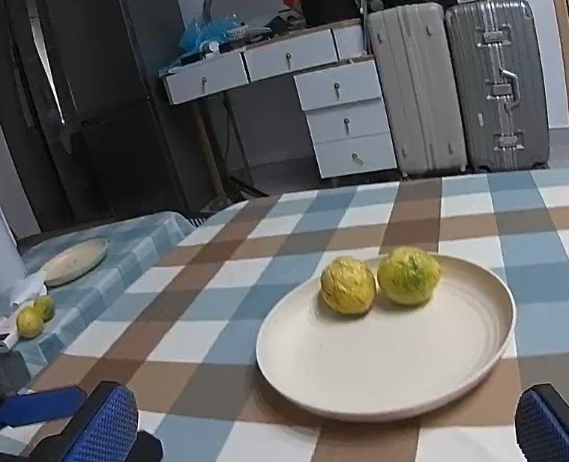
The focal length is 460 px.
Q: How much farther into the scene does the spot at pixel [103, 27] lie than the spot at pixel [127, 243] (m)? Use a full sentence.
A: The distance from the camera to the spot at pixel [103, 27] exceeds that to the spot at pixel [127, 243] by 0.94 m.
Q: Who is nearer to the camera, the spot at pixel [371, 180] or the spot at pixel [18, 203]? Use a full sentence.
A: Of the spot at pixel [18, 203] and the spot at pixel [371, 180], the one nearer the lens is the spot at pixel [371, 180].
Q: Can you tell how far the spot at pixel [272, 133] is from the camera (m)? Use a full sentence.
A: Looking through the camera, the spot at pixel [272, 133] is about 2.49 m away.
Q: Relative to the spot at pixel [85, 445], how far back does the spot at pixel [90, 387] sit (m)? Use a full sentence.
A: The distance from the camera to the spot at pixel [90, 387] minus the distance to the spot at pixel [85, 445] comes out to 0.32 m.
